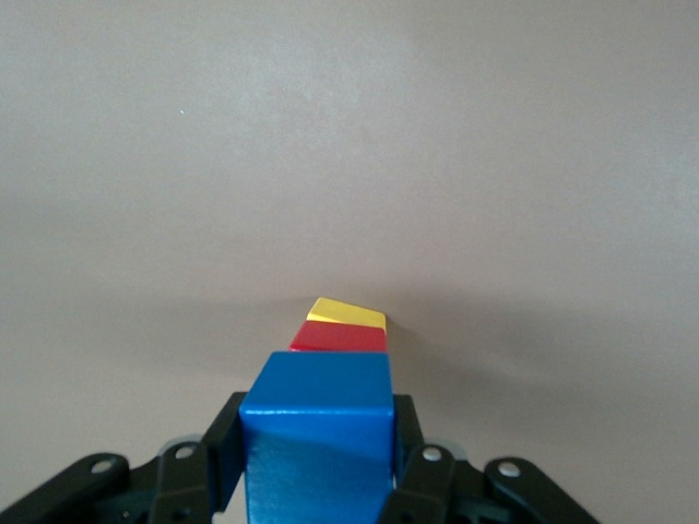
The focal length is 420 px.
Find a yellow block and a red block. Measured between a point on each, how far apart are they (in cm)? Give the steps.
Yellow block: pixel (326, 310), depth ~ 27.3 cm
Red block: pixel (317, 335), depth ~ 22.6 cm
Offset in the image plane ~ 0.8 cm
Depth offset = 27.3 - 22.6 = 4.7 cm
Total distance = sqrt(offset in the image plane**2 + depth offset**2) = sqrt(0.8**2 + 4.7**2) = 4.8 cm
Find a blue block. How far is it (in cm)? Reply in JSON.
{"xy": [317, 409], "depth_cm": 13.5}
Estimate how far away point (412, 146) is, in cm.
28.2
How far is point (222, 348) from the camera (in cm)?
31.4
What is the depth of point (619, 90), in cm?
26.8
